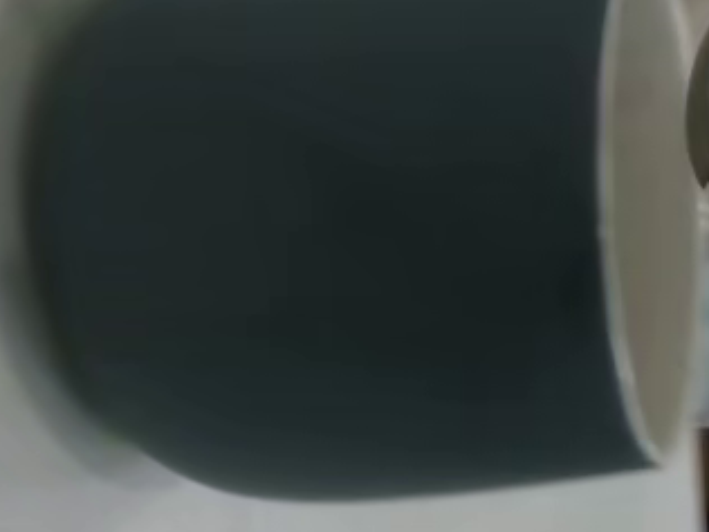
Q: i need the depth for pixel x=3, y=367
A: 206 mm
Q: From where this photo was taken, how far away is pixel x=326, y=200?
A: 178 mm
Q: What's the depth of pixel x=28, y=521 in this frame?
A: 209 mm
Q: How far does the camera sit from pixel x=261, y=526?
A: 277 mm
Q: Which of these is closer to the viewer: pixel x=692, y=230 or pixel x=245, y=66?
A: Pixel x=245, y=66
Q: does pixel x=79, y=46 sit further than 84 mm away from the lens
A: Yes
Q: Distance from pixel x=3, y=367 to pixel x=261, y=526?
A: 87 mm
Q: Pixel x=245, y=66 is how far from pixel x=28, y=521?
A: 78 mm
